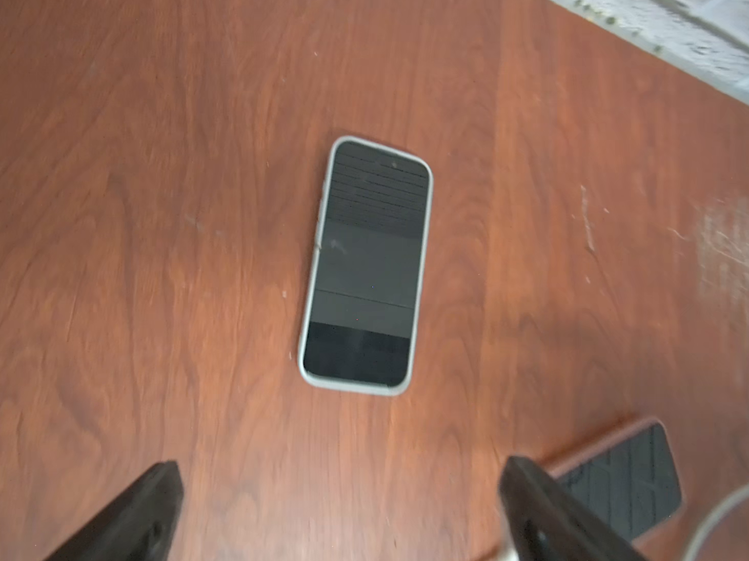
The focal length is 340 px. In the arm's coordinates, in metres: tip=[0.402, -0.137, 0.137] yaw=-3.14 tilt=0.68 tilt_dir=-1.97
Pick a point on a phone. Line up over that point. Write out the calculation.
Phone: pixel (357, 345)
Spot straight below the gripper: (288, 389)
Gap right in the picture ≈ 0.041 m
Gap up in the picture ≈ 0.024 m
Picture right, in the arm's axes = (cos(yaw), sin(yaw)) = (cos(-3.14), sin(-3.14)) = (-1.000, -0.002)
Picture up, in the arm's axes = (-sin(yaw), cos(yaw)) = (0.002, -1.000)
Move = gap right × picture right + gap up × picture up = 0.041 × (-1.000, -0.002) + 0.024 × (0.002, -1.000) = (-0.041, -0.024) m
Target = tip + move = (0.402, -0.137) + (-0.041, -0.024) = (0.361, -0.161) m
Length of the move = √((-0.041)² + (-0.024)²) = 0.048 m
Lined up before the move (within 0.02 m)? 0.048 ≥ 0.02, so no
